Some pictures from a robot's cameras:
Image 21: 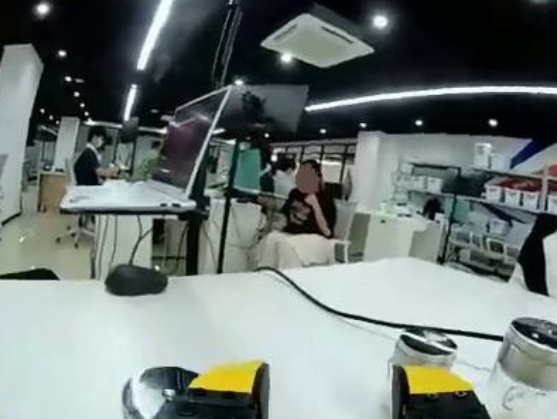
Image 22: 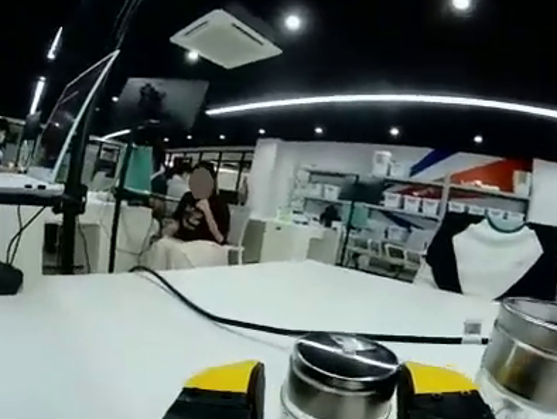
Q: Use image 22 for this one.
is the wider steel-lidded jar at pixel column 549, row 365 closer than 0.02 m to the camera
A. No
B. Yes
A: A. No
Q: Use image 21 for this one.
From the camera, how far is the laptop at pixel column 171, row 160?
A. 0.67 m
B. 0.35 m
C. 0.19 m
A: A. 0.67 m
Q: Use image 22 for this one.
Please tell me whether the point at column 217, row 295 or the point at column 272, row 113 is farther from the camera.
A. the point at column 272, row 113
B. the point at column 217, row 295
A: A. the point at column 272, row 113
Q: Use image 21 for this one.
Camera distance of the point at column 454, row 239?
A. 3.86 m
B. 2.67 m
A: A. 3.86 m
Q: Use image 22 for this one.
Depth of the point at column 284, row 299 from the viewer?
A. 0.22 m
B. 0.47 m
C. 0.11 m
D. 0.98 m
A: B. 0.47 m
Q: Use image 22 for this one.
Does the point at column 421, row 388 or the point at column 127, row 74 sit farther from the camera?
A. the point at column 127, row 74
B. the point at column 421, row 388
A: A. the point at column 127, row 74
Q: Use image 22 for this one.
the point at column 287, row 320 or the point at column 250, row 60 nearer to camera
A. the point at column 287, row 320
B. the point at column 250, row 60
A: A. the point at column 287, row 320
